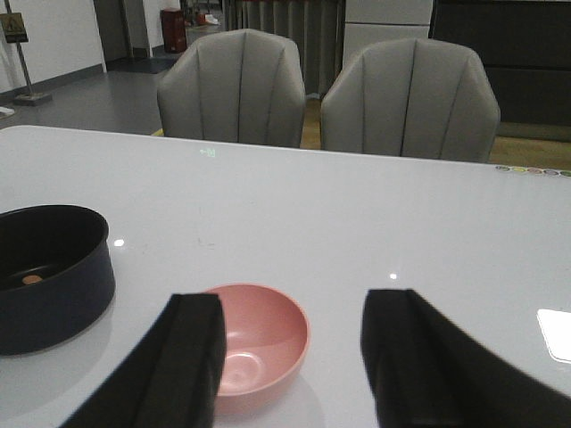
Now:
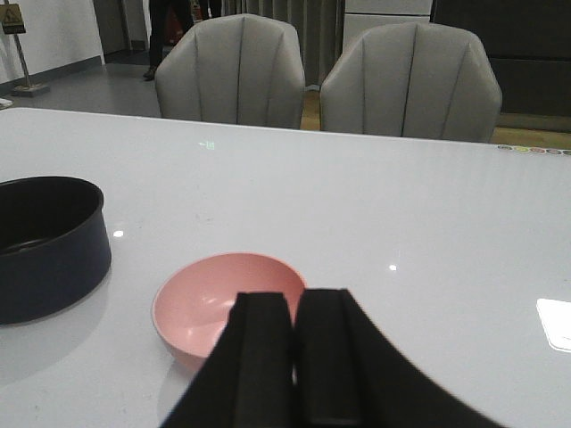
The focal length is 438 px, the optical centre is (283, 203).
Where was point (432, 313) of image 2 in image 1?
hidden
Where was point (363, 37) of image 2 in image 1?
[363, 53]
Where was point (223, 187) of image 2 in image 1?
[224, 210]
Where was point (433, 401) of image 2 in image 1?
on the gripper
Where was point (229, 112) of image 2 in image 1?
[230, 128]
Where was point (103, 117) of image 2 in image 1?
[105, 135]
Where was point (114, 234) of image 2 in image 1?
[117, 260]
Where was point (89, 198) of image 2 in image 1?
[93, 227]
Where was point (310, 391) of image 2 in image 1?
on the gripper
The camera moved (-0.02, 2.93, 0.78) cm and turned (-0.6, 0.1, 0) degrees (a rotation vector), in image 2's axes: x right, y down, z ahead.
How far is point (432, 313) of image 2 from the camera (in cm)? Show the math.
In image 1: hidden, so can't triangulate
Depth ≈ 44.3 cm
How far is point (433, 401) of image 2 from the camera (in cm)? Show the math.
In image 1: it moves with the camera, so can't triangulate
Depth ≈ 7.3 cm
